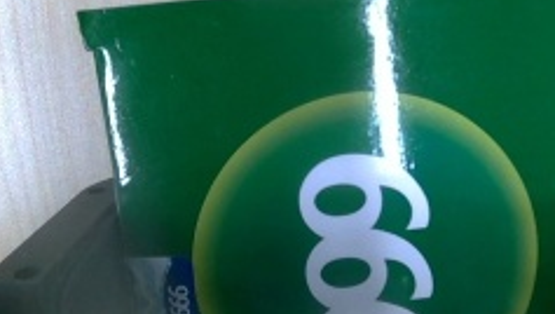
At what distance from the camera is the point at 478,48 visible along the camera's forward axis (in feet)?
0.23

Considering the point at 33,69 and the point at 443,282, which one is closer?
the point at 443,282

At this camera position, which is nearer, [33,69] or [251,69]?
[251,69]

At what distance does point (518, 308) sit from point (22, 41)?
144mm

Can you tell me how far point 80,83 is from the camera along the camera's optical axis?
151 mm

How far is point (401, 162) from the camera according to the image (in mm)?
74

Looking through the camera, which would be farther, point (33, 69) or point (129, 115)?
point (33, 69)

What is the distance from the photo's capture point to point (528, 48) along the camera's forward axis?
0.230 feet

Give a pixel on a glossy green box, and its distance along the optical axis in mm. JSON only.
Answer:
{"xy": [338, 123], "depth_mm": 74}

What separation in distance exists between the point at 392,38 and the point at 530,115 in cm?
2.3

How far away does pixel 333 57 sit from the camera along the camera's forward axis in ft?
0.24

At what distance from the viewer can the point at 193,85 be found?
7.5cm

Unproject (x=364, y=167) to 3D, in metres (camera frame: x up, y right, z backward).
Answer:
(-0.002, 0.013, -0.074)

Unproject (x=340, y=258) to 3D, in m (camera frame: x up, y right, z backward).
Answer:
(-0.015, 0.010, -0.077)

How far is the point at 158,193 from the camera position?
79 mm

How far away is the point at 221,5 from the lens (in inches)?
2.86
